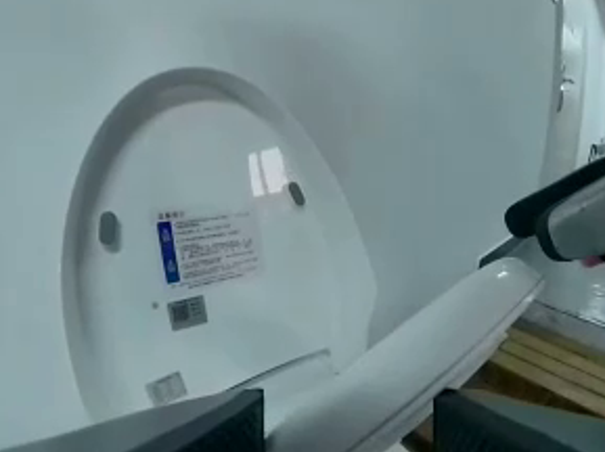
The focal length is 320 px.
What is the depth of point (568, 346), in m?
1.019
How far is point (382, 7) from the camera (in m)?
0.605
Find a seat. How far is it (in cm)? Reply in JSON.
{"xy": [392, 354], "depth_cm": 8.2}
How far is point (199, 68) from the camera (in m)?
0.352
